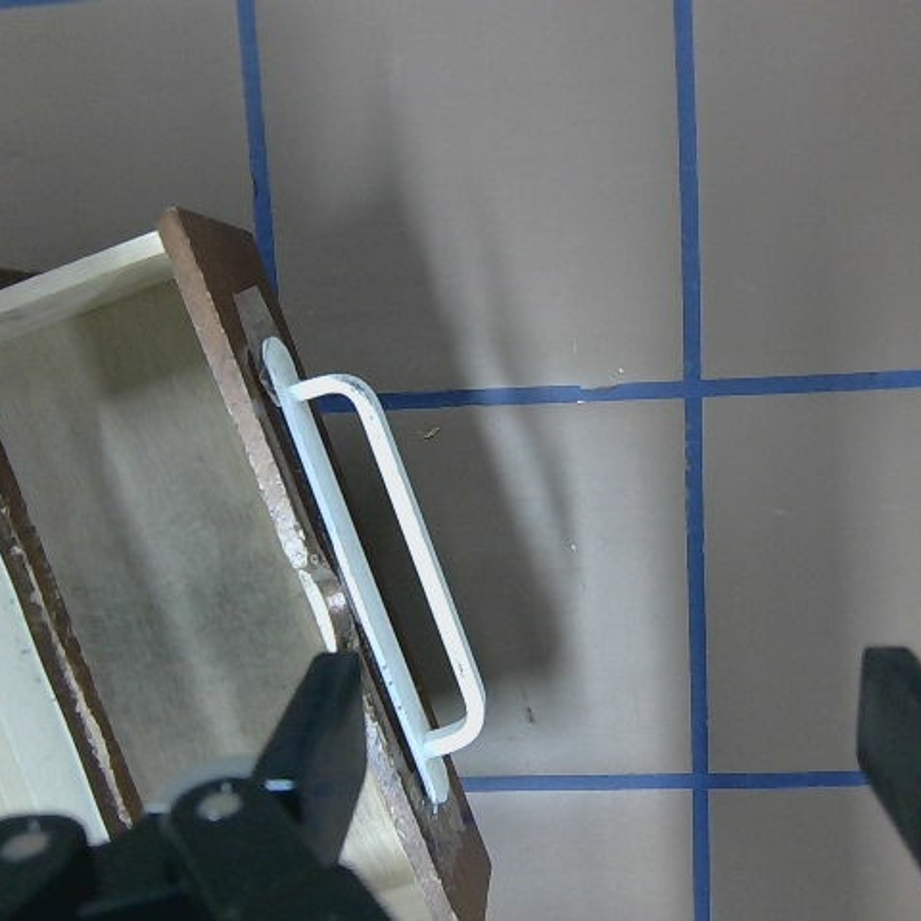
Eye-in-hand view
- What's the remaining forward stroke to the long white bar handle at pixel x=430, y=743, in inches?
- about 7.9 inches
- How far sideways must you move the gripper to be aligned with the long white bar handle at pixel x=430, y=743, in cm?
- left 6.6 centimetres
